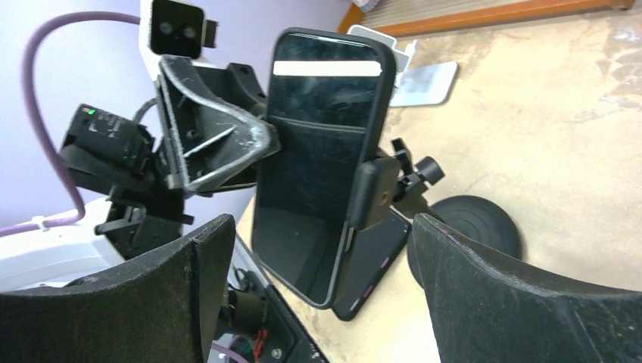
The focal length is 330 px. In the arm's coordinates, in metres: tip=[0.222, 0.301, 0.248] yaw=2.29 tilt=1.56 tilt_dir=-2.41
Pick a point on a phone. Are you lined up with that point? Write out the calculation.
Phone: at (333, 68)
Going straight down, the gripper lands at: (358, 238)
Gap right in the image ≈ 0.030 m (as if seen from straight overhead; perspective puts the point's pixel left of the landing spot)
Gap up in the image ≈ 0.063 m
Image right, in the arm's axes = (cos(yaw), sin(yaw)) = (cos(2.29), sin(2.29)) = (-0.659, 0.752)
Image up, in the arm's axes = (-sin(yaw), cos(yaw)) = (-0.752, -0.659)
Move = gap right × image right + gap up × image up = 0.030 × (-0.659, 0.752) + 0.063 × (-0.752, -0.659) = (-0.067, -0.019) m
Target = tip + move = (0.222, 0.301) + (-0.067, -0.019) = (0.155, 0.282) m
Distance to move = √((-0.067)² + (-0.019)²) = 0.070 m
Lined up (within 0.02 m)? 0.070 ≥ 0.02, so no
